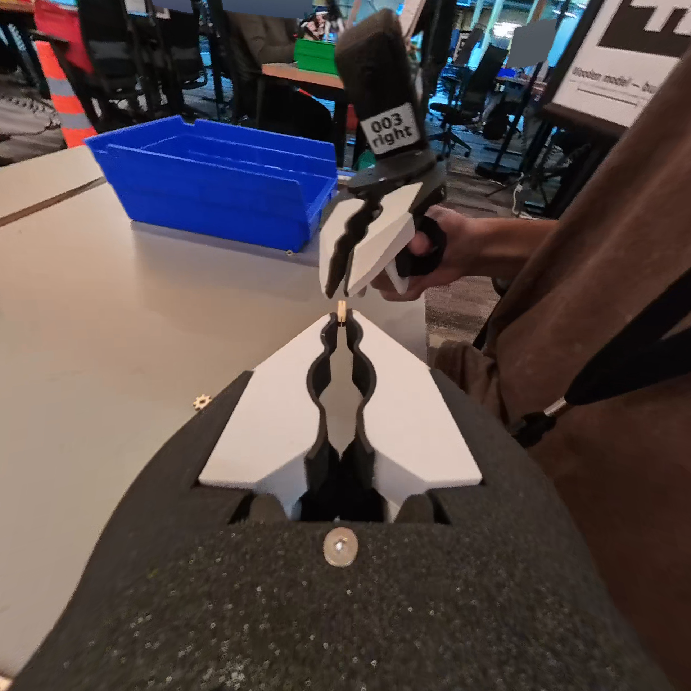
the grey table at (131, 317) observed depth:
12.0 inches.
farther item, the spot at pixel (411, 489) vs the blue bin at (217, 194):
The blue bin at (217, 194).
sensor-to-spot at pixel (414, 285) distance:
10.8 inches.
